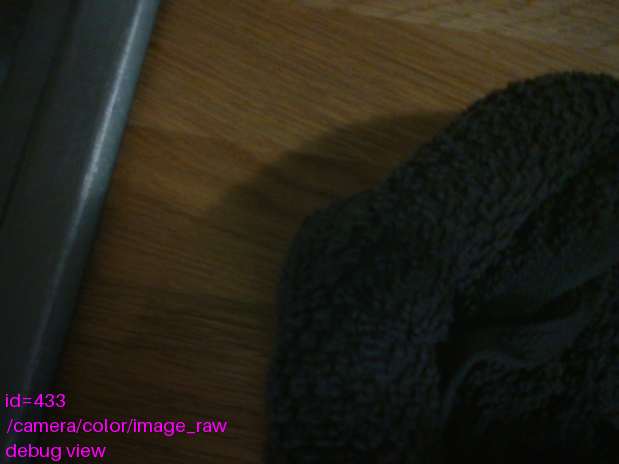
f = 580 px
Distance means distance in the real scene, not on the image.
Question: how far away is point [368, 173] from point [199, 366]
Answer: My estimate is 0.079 m.

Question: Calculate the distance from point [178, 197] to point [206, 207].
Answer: approx 0.010 m

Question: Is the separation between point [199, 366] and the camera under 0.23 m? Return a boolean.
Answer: True

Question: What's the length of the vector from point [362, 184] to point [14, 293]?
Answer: I get 0.108 m.

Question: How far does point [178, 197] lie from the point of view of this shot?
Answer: About 0.187 m from the camera.

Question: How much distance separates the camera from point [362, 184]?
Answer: Roughly 0.186 m from the viewpoint.

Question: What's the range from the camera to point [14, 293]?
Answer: About 0.172 m.

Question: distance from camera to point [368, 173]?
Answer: I'd say 0.187 m.

